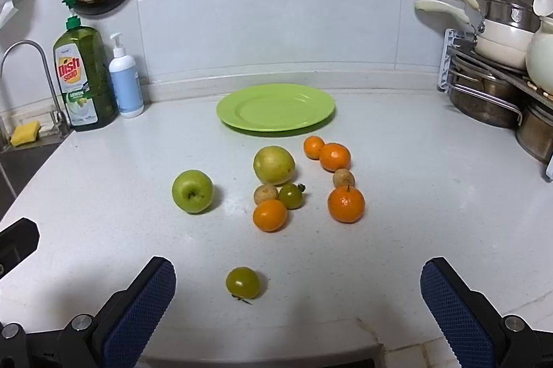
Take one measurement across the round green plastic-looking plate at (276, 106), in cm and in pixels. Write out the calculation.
Real span ≈ 22.5 cm
Edges: (216, 112), (335, 103)
Span in pixels = √((335 - 216)² + (112 - 103)²) = 119 px
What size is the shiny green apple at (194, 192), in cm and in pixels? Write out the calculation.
Real span ≈ 5.1 cm
Edges: (176, 177), (210, 206)
Span in pixels = √((210 - 176)² + (206 - 177)²) = 45 px
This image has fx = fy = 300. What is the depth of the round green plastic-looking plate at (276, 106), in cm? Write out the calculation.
Distance from the camera = focal length × real span / span in pixels = 300 × 22.5 / 119 = 56.7 cm
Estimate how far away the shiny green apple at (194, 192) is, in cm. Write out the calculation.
Distance from the camera = focal length × real span / span in pixels = 300 × 5.1 / 45 = 34.0 cm
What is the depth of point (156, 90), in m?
0.63
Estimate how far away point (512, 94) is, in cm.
48.9
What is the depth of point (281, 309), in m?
0.24
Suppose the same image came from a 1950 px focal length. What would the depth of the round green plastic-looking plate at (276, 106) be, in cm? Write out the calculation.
Distance from the camera = focal length × real span / span in pixels = 1950 × 22.5 / 119 = 368.7 cm
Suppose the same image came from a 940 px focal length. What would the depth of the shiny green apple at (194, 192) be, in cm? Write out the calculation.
Distance from the camera = focal length × real span / span in pixels = 940 × 5.1 / 45 = 106.5 cm
